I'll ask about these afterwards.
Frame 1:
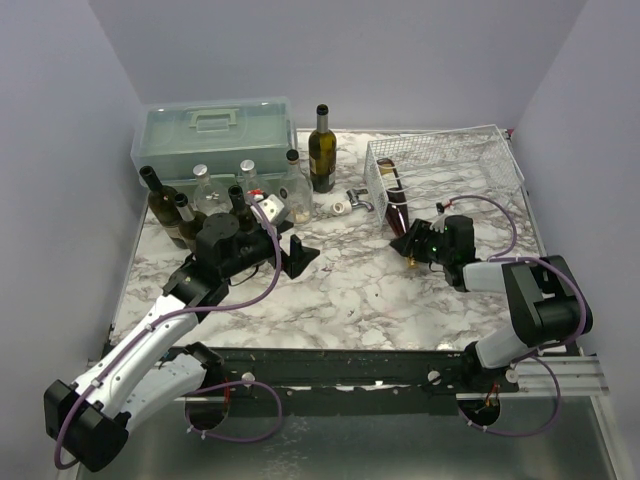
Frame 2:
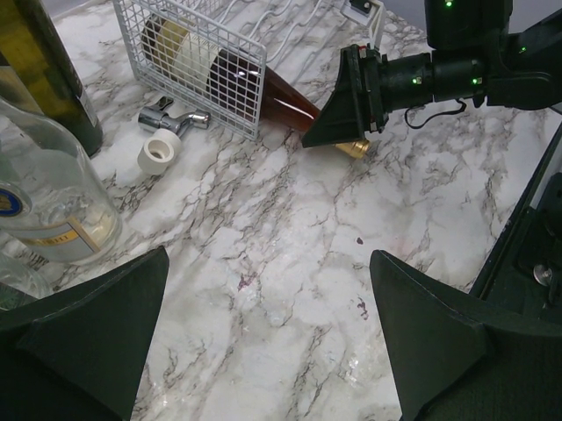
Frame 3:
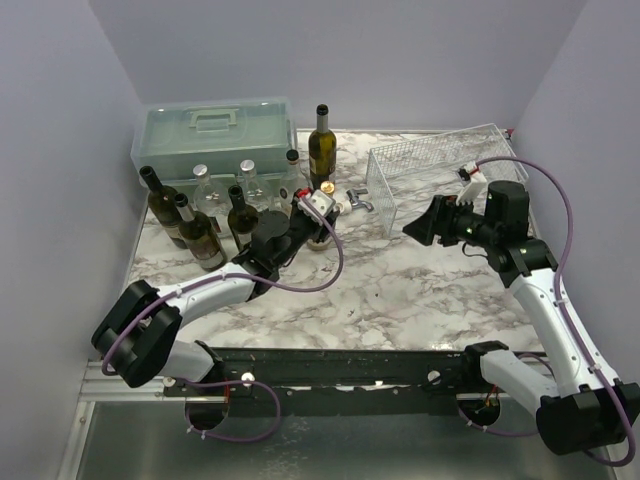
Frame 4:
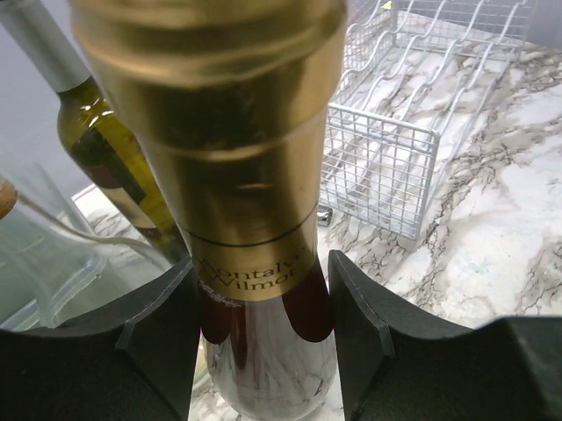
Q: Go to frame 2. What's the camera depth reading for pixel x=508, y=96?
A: 0.322 meters
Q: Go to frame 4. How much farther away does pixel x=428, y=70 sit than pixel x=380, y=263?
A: 0.187 meters
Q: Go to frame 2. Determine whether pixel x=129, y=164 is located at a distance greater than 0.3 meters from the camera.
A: yes
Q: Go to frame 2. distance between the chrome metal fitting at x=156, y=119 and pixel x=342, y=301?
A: 0.320 meters
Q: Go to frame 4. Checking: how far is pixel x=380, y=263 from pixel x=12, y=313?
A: 0.331 meters
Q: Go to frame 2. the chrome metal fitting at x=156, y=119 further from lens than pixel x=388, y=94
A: yes
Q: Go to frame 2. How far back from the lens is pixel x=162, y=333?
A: 0.345 meters
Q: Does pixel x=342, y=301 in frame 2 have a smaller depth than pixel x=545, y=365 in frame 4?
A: no
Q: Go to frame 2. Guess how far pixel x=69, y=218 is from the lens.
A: 0.286 meters
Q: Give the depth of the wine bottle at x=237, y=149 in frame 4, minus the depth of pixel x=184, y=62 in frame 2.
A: -0.364 meters
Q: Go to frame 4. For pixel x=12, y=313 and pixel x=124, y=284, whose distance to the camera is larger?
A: pixel x=124, y=284
